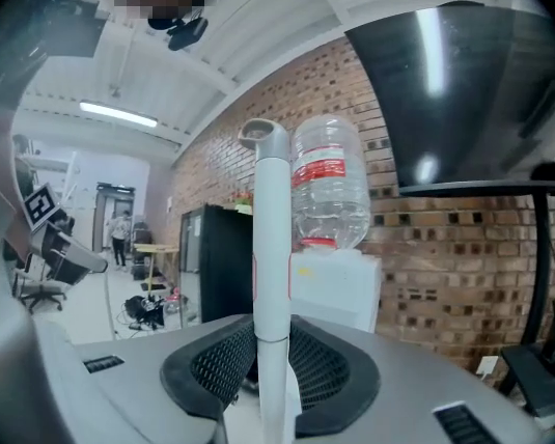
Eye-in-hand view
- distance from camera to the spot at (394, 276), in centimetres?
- approximately 56.4 centimetres
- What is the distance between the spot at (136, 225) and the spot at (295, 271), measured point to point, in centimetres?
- approximately 487.8 centimetres
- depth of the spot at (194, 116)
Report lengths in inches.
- approximately 92.1 inches
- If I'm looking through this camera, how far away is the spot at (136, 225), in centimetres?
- approximately 339.9 centimetres
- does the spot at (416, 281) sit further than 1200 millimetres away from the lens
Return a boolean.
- false
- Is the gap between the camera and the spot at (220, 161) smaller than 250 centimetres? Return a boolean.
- true
